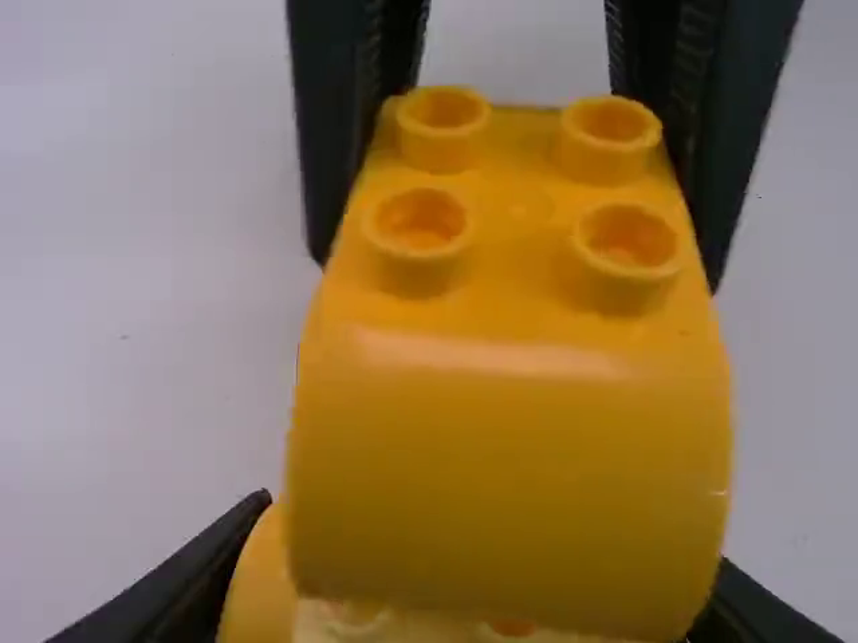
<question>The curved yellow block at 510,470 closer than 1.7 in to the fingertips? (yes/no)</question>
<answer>no</answer>
